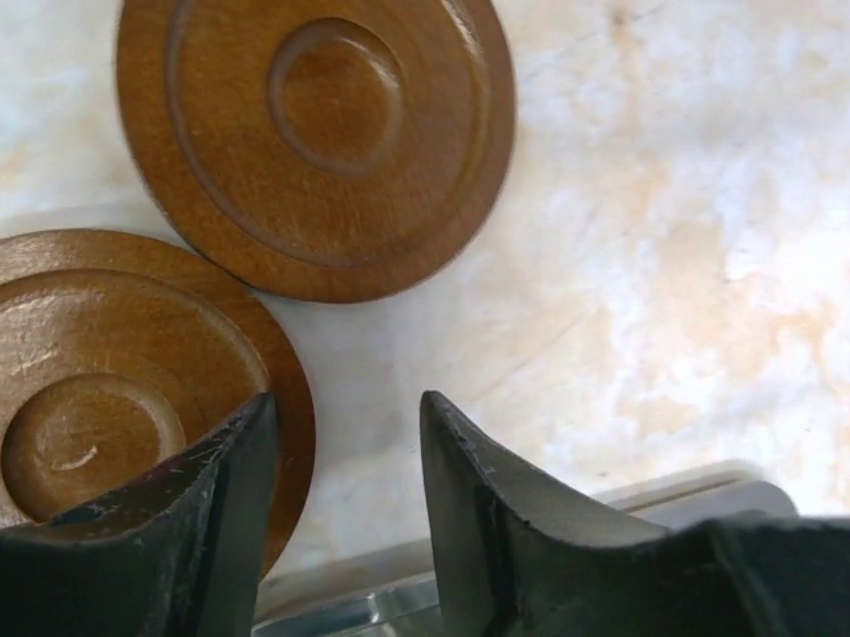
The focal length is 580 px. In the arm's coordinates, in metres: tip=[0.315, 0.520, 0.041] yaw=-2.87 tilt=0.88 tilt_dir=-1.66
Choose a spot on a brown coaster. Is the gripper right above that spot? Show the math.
Brown coaster: pixel (318, 112)
Where the gripper would land: (326, 390)
Gap right in the image ~ -0.006 m
Gap up in the image ~ 0.074 m
Image right, in the arm's axes = (cos(yaw), sin(yaw)) = (cos(-2.87), sin(-2.87)) = (-0.963, -0.268)
Image up, in the arm's axes = (-sin(yaw), cos(yaw)) = (0.268, -0.963)
Move = gap right * image right + gap up * image up = -0.006 * (-0.963, -0.268) + 0.074 * (0.268, -0.963) = (0.026, -0.070) m
Goal = tip + move = (0.315, 0.520) + (0.026, -0.070) = (0.341, 0.450) m
Length of the move = sqrt(0.026**2 + (-0.070)**2) = 0.075 m
Lined up (within 0.02 m)? 0.075 >= 0.02, so no
